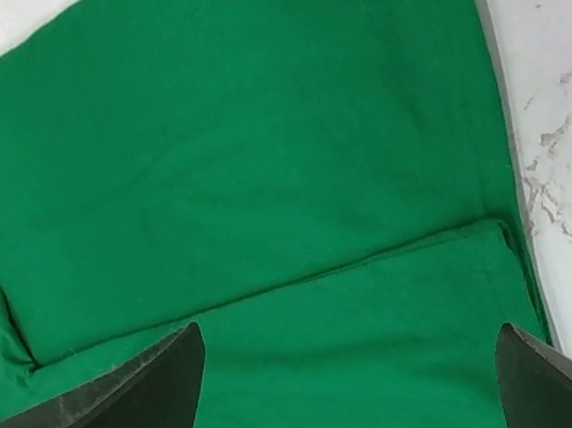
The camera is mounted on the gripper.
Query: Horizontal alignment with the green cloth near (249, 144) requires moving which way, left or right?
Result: Left, no doubt.
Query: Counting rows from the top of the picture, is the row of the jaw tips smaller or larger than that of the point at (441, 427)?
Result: The row number is smaller for the jaw tips.
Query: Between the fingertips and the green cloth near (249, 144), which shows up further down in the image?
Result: In the image, the fingertips appear further down.
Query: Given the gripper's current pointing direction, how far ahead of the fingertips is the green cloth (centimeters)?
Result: 15.7cm ahead.
